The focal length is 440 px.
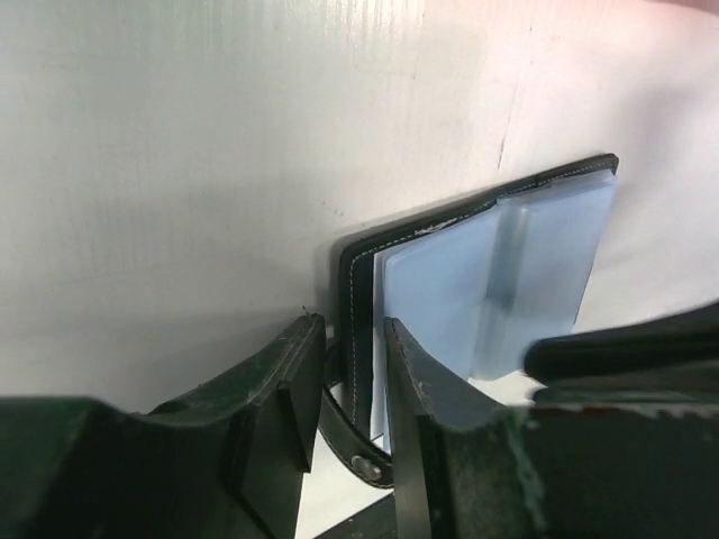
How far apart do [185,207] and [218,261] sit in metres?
0.018

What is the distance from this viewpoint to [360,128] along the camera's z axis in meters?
0.122

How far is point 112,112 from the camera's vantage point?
8.8 centimetres

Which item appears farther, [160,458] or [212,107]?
[212,107]

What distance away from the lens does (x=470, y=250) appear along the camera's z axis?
0.540 feet

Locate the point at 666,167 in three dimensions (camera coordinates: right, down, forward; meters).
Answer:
(0.177, -0.058, 0.247)

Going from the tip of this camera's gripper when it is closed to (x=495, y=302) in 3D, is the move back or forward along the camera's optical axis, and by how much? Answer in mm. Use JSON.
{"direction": "forward", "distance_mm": 41}

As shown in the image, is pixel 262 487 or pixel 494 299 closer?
pixel 262 487

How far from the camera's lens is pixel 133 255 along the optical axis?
4.05 inches

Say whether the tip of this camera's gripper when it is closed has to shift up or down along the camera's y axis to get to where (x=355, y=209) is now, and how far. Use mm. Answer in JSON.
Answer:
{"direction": "up", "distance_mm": 35}

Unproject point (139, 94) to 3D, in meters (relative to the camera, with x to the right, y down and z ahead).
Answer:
(-0.044, -0.036, 0.089)

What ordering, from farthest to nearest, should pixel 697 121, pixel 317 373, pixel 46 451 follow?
pixel 697 121
pixel 317 373
pixel 46 451

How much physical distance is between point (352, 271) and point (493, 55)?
3.21 inches

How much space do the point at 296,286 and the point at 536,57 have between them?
113 mm

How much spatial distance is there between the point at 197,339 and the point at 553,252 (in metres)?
0.149

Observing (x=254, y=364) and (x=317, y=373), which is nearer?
(x=254, y=364)

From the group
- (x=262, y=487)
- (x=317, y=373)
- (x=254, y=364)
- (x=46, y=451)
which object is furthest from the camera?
(x=317, y=373)

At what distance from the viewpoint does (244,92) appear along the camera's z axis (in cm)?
10.0

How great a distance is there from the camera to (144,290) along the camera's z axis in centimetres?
10.8

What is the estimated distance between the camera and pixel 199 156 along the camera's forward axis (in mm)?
101

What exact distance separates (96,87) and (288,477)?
0.285 ft

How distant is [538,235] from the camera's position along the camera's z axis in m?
0.176

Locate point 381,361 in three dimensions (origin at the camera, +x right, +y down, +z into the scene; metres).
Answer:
(0.009, 0.033, 0.161)

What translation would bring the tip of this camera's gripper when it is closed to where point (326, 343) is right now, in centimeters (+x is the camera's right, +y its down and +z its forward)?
(-0.7, 1.0, 0.6)

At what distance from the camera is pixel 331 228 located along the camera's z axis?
0.435ft

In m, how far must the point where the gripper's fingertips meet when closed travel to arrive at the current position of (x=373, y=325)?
0.010

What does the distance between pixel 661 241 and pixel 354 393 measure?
25.7 centimetres
